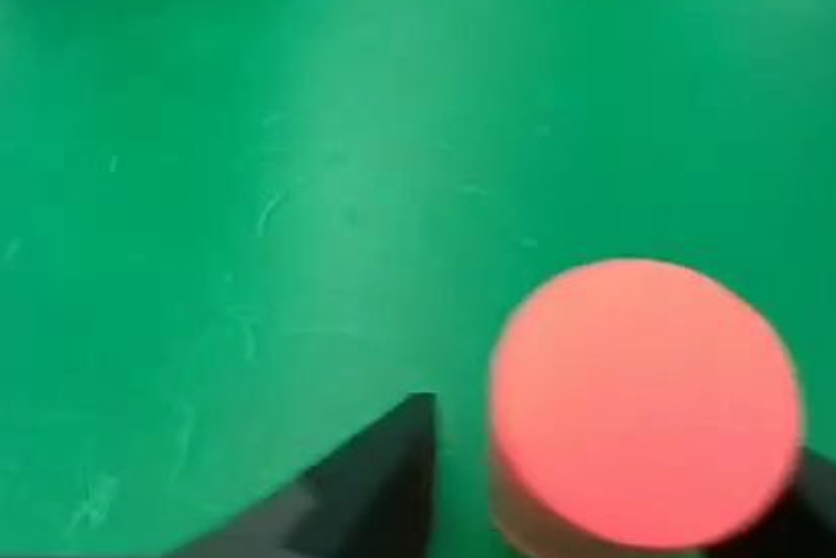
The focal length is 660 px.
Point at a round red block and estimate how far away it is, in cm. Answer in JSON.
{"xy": [644, 399], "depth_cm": 7.1}
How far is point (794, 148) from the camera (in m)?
0.161
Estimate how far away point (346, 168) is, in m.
0.152
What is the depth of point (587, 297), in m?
0.075
